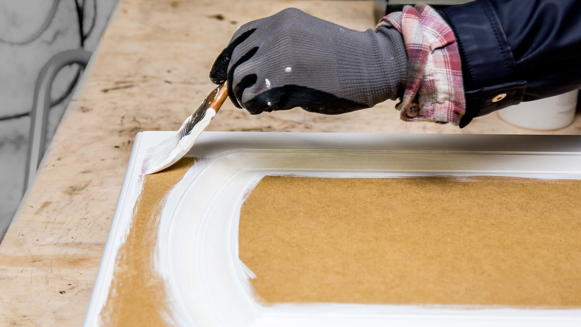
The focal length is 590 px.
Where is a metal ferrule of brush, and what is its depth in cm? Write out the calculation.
Position in the image: (200, 111)
Endpoints: (182, 136), (223, 84)
Size in pixels = sqrt((223 - 182)**2 + (136 - 84)**2) = 66 px
Real size ~ 6.3 cm
Depth = focal length * real size / size in pixels = 590 * 6.3 / 66 = 56.3 cm
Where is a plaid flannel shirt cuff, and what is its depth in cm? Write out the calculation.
Position in the image: (429, 67)
Endpoints: (415, 5), (441, 123)
Size in pixels = sqrt((441 - 415)**2 + (123 - 5)**2) = 121 px
Real size ~ 10.4 cm
Depth = focal length * real size / size in pixels = 590 * 10.4 / 121 = 50.7 cm
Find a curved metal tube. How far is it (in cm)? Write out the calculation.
Position in the image: (45, 105)
Endpoints: (24, 190), (65, 51)
Size in pixels = sqrt((65 - 24)**2 + (190 - 51)**2) = 145 px
Real size ~ 18.1 cm
Depth = focal length * real size / size in pixels = 590 * 18.1 / 145 = 73.6 cm
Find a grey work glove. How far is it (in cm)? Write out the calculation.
Position in the image: (311, 66)
Endpoints: (215, 64), (406, 67)
Size in pixels = sqrt((406 - 215)**2 + (67 - 64)**2) = 191 px
Real size ~ 16.7 cm
Depth = focal length * real size / size in pixels = 590 * 16.7 / 191 = 51.6 cm
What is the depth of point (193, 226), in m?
0.50
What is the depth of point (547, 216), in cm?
51.1
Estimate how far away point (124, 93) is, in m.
0.85
